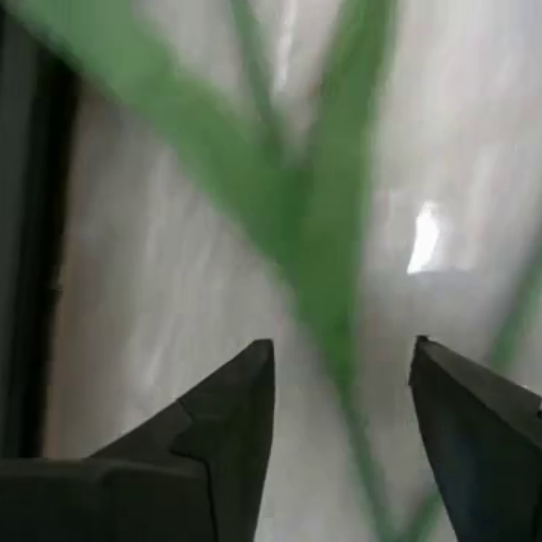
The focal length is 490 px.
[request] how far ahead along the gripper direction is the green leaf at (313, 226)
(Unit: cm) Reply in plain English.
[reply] Looking down the gripper's axis, the fingertips are behind the green leaf at (313, 226) by 1.1 cm.
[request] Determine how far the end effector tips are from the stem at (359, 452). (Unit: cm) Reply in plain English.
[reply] The Euclidean distance from the gripper fingertips to the stem at (359, 452) is 2.4 cm.
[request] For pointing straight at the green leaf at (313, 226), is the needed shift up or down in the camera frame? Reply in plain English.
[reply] In the gripper's camera frame, the direction toward the green leaf at (313, 226) is up.
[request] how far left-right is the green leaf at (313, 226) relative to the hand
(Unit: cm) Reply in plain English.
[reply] Compared with the fingertips, the green leaf at (313, 226) sits off to the side by 0.8 cm left.
